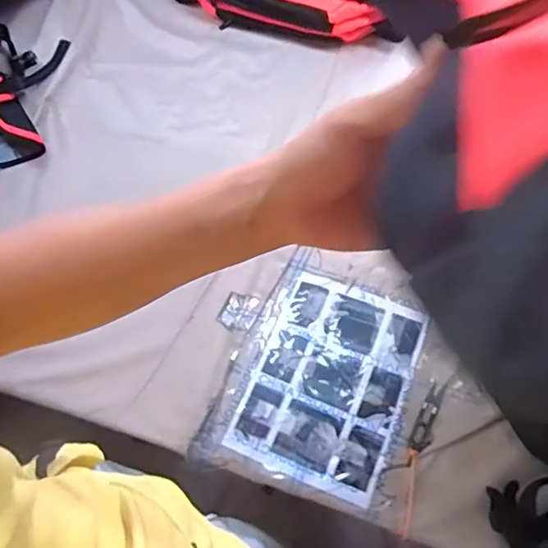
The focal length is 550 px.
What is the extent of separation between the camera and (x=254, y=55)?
1052mm

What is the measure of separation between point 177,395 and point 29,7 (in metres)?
0.87

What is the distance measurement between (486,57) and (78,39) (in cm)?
109.8

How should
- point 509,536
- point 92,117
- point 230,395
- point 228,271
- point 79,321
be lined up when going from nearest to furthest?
point 79,321, point 509,536, point 230,395, point 228,271, point 92,117

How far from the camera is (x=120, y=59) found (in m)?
1.07

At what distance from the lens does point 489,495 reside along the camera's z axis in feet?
2.19

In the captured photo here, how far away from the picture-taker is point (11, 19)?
1094mm

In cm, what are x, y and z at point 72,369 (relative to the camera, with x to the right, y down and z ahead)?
(-29.6, 14.0, 80.7)

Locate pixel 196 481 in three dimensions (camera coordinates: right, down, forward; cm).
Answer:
(-17.6, 46.9, 124.5)

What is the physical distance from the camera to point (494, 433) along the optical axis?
28.52 inches

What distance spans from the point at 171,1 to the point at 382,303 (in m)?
0.77

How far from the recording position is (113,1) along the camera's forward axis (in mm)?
1129

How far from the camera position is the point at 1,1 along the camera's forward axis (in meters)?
1.10

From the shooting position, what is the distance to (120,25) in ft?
3.60

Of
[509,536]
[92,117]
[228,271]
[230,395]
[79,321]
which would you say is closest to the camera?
[79,321]

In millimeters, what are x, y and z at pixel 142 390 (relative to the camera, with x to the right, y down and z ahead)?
(-186, 165, 777)

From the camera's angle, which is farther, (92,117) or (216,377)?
(92,117)

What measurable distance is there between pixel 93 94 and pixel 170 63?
0.16 metres

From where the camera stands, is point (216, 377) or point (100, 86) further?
point (100, 86)

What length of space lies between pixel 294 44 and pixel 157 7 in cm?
30.9

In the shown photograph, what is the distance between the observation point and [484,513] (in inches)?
27.03

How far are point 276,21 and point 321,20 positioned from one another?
9.5 centimetres

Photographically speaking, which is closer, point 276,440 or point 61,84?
point 276,440
